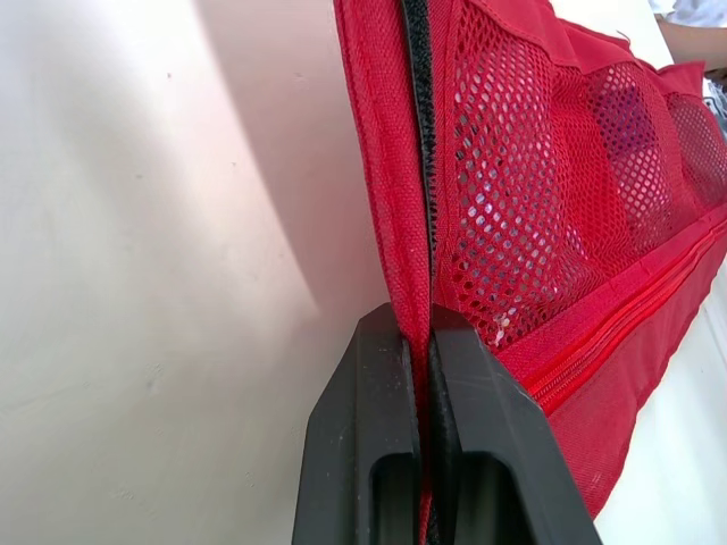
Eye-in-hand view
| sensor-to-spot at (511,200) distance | 4.7 in |
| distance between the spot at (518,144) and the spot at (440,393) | 3.4 in |
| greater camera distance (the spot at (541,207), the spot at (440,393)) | the spot at (541,207) |
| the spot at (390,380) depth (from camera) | 2.6 in |
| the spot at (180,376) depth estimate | 3.2 in |
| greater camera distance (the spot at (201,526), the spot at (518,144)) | the spot at (518,144) |
